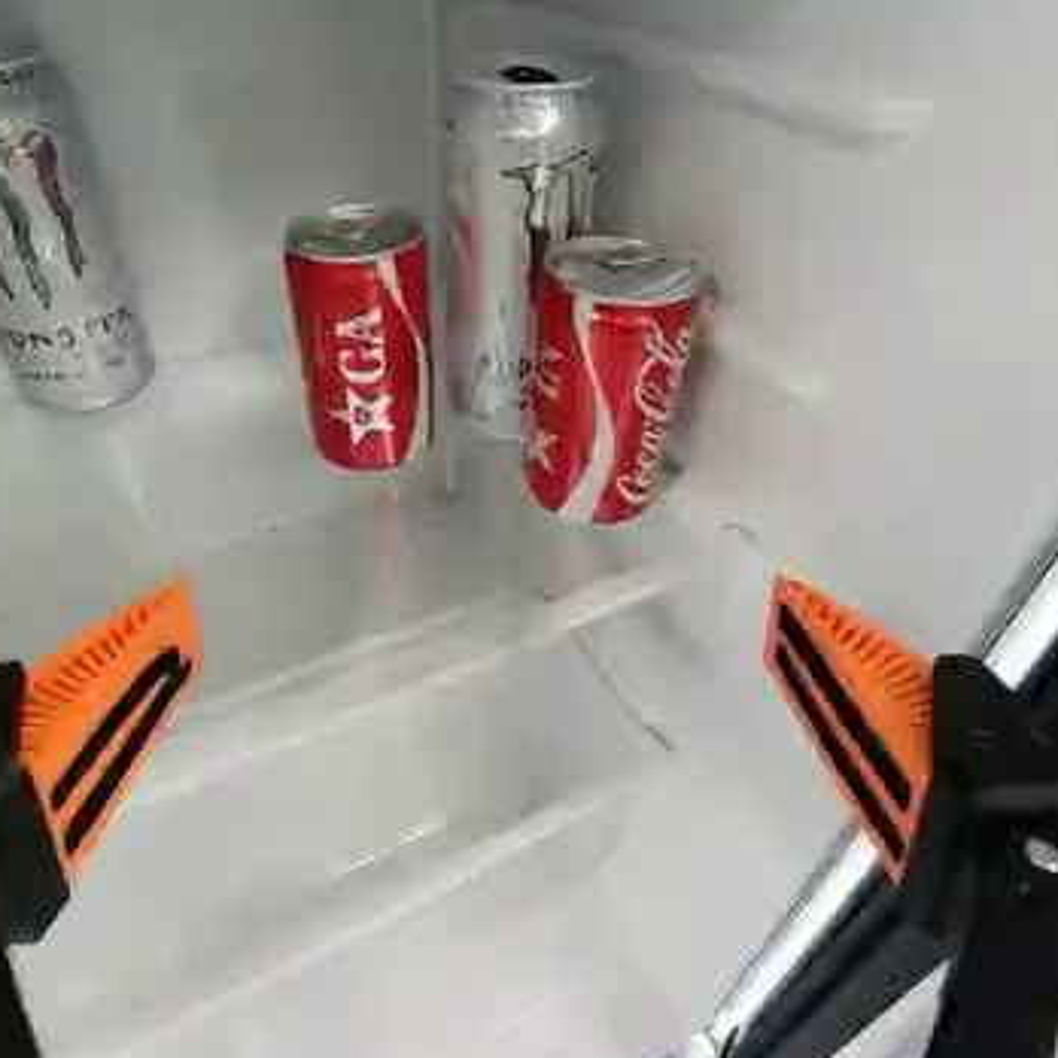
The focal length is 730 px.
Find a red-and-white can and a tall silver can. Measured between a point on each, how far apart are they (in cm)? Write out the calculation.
Red-and-white can: pixel (357, 259), depth ≈ 26.7 cm
Tall silver can: pixel (524, 129), depth ≈ 25.7 cm
Gap across the image ≈ 7.5 cm
Depth gap = 26.7 - 25.7 = 1.0 cm
Distance = √(gap across the image² + depth gap²) = √(7.5² + 1.0²) = 7.6 cm
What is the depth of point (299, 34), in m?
0.366
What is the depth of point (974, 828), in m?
0.109
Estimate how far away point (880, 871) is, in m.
0.304
